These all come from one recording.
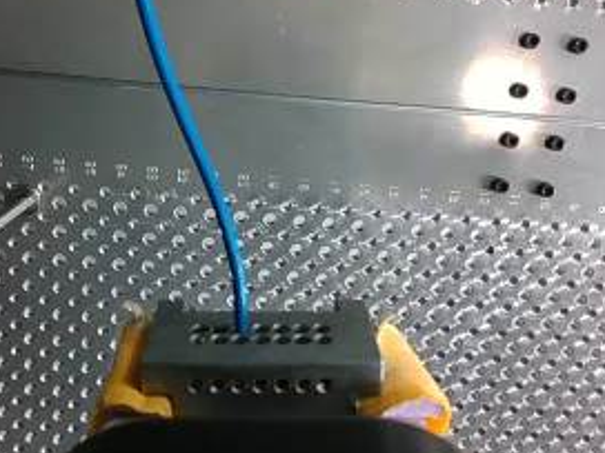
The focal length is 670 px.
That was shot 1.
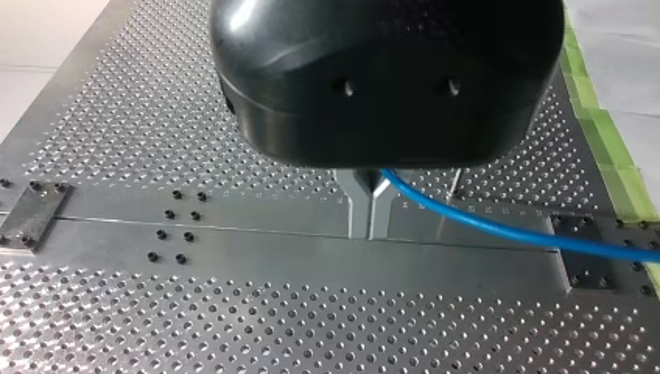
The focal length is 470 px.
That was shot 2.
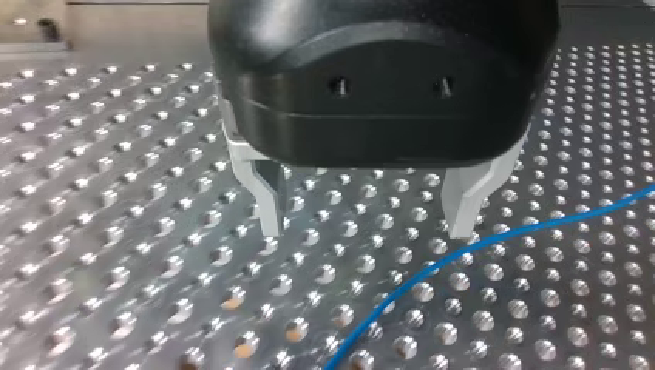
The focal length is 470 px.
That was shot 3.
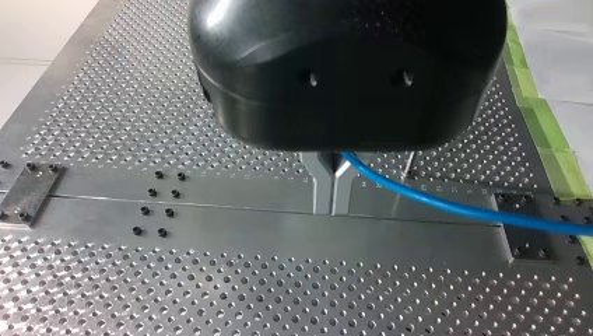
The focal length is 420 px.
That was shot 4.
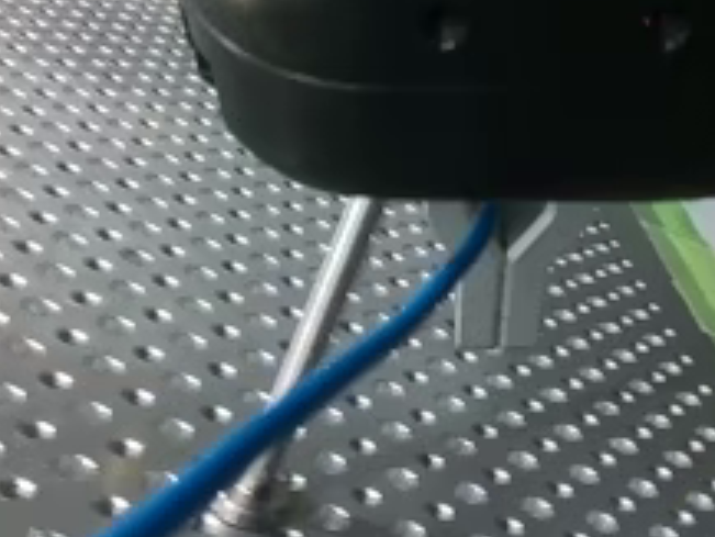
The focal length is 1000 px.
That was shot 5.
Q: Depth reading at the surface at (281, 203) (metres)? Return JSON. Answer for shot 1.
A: {"estimate_m": 0.445}
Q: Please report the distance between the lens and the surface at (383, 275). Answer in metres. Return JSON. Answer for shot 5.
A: {"estimate_m": 0.362}
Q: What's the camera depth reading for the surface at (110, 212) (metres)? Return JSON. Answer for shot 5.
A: {"estimate_m": 0.337}
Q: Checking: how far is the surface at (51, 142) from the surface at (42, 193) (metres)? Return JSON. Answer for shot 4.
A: {"estimate_m": 0.102}
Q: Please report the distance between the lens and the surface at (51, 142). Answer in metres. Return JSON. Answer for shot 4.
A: {"estimate_m": 0.610}
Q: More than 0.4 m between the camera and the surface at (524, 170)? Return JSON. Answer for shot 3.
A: {"estimate": false}
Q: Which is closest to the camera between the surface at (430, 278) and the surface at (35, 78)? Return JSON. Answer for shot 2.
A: {"estimate": "surface at (430, 278)"}
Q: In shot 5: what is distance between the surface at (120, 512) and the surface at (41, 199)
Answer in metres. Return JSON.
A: {"estimate_m": 0.141}
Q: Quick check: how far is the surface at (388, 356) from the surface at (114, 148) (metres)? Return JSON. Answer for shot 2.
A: {"estimate_m": 0.440}
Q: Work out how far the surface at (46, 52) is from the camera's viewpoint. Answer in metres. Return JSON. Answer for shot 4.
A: {"estimate_m": 1.746}
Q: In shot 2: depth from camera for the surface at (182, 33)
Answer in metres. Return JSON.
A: {"estimate_m": 0.812}
